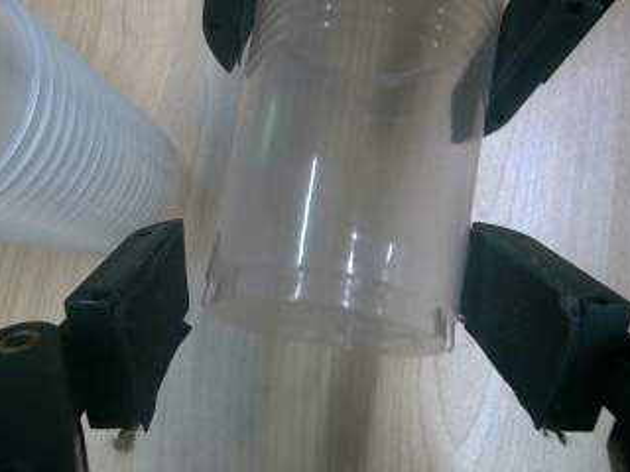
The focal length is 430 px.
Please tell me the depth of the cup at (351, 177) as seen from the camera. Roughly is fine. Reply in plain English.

Looks like 4 inches.

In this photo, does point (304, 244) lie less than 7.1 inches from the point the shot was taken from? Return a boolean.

true

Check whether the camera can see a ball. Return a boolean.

false

